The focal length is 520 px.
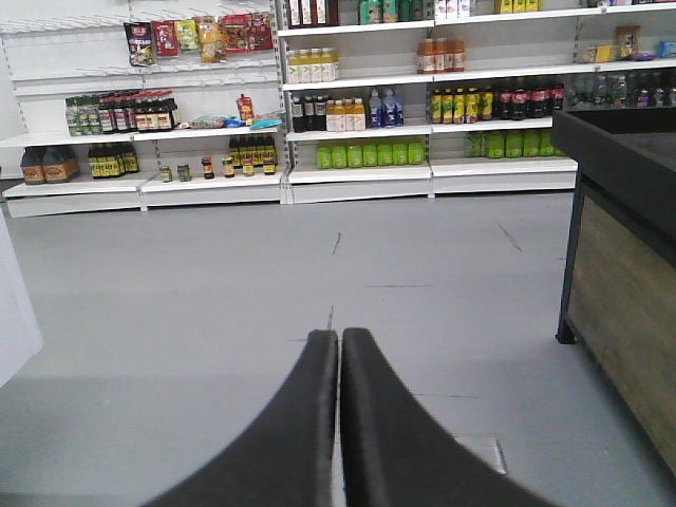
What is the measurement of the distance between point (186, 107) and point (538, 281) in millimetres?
2496

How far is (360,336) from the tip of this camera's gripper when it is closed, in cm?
1.2

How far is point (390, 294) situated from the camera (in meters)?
2.093

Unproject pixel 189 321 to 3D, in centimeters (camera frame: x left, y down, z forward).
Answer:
(56.0, 31.5, 199.6)

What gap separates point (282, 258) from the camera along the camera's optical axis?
97.84 inches

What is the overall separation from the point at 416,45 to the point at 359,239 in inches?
54.20

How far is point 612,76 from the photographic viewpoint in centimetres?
303.8

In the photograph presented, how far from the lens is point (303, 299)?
2.100 metres

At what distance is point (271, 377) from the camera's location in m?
1.642

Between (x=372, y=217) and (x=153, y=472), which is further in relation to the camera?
(x=372, y=217)

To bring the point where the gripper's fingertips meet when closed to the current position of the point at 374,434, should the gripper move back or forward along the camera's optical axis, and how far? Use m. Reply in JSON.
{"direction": "back", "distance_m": 0.044}

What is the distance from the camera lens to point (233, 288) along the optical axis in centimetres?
222.6

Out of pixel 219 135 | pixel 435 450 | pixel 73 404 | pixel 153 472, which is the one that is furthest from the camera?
pixel 219 135

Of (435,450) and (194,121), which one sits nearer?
(435,450)

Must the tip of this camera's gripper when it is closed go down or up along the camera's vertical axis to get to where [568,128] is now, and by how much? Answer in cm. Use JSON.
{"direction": "up", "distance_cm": 32.9}

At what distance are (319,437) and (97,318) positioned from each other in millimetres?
2219

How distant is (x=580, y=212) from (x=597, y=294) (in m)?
0.246

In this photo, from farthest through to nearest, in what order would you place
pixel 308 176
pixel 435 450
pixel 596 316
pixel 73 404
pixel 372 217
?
pixel 308 176 → pixel 372 217 → pixel 73 404 → pixel 596 316 → pixel 435 450

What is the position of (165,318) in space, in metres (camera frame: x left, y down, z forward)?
(0.661, 0.307, 2.025)

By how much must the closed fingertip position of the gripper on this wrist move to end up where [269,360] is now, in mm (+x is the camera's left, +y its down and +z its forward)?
(221, 372, 1605)

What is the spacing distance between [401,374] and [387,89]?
2.024 m

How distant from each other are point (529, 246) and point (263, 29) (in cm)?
204.4

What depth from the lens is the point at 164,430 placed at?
1.456 m

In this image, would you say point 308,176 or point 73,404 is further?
point 308,176

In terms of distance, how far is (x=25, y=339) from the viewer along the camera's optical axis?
1.240 metres

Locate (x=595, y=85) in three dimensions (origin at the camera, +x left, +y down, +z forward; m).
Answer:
(-1.534, -0.917, 3.125)

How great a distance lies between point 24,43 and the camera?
3.330 metres
